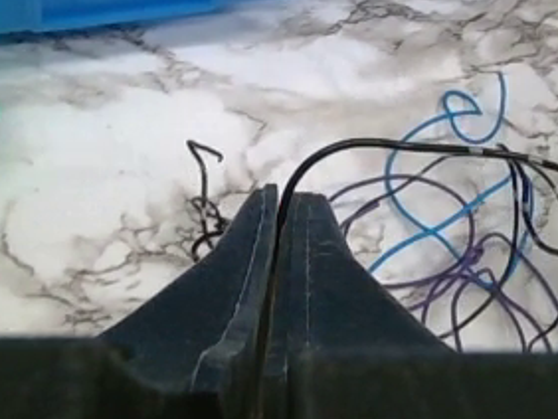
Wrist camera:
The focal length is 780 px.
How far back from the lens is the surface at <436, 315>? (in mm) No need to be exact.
314 millimetres

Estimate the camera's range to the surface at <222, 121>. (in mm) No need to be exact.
316 millimetres

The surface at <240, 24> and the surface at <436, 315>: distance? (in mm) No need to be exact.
148 millimetres

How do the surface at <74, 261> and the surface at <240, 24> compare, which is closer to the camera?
the surface at <74, 261>

